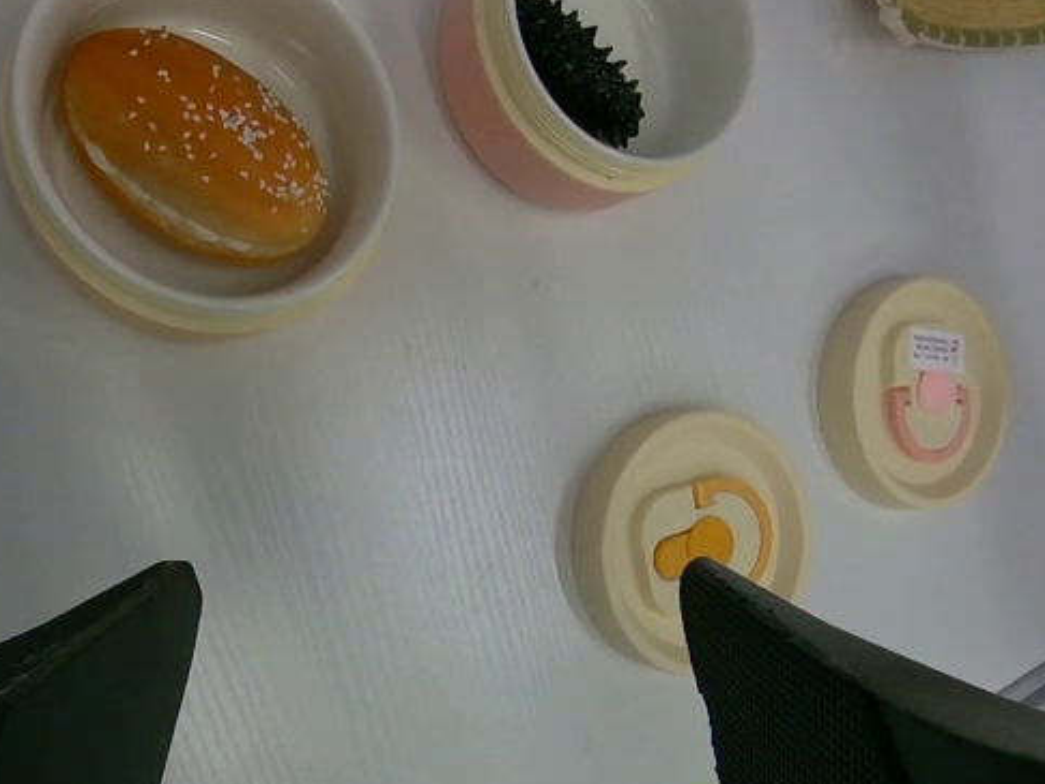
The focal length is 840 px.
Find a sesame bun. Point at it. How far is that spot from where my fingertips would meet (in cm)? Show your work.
Where the fingertips would meet: at (431, 582), depth ≈ 14.9 cm
Sesame bun: at (183, 138), depth ≈ 22.9 cm
Ahead = object depth - fingertip depth = 22.9 - 14.9 = 8.0 cm
Right of the fingertips ≈ -6.7 cm
Down from the fingertips ≈ -11.1 cm
Straight-line distance = √(ahead² + right² + down²) = √(8.0² + (-6.7)² + (-11.1)²) = 15.2 cm
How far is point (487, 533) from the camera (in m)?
0.334
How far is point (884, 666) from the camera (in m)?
0.094
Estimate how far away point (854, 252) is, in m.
0.412
